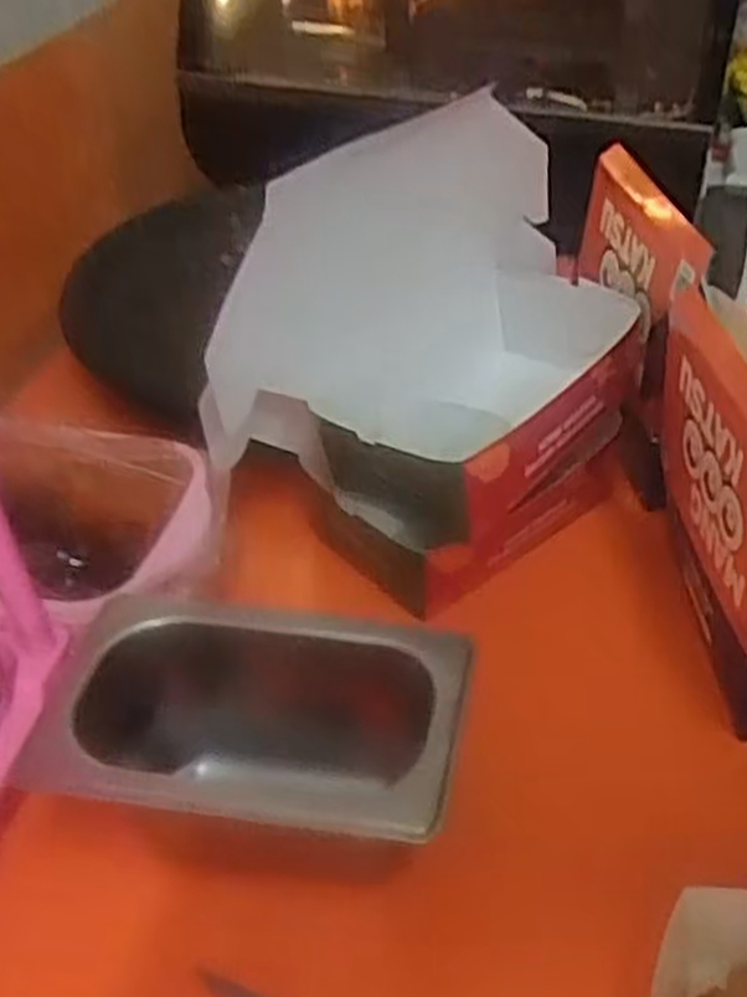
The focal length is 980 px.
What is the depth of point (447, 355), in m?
0.500
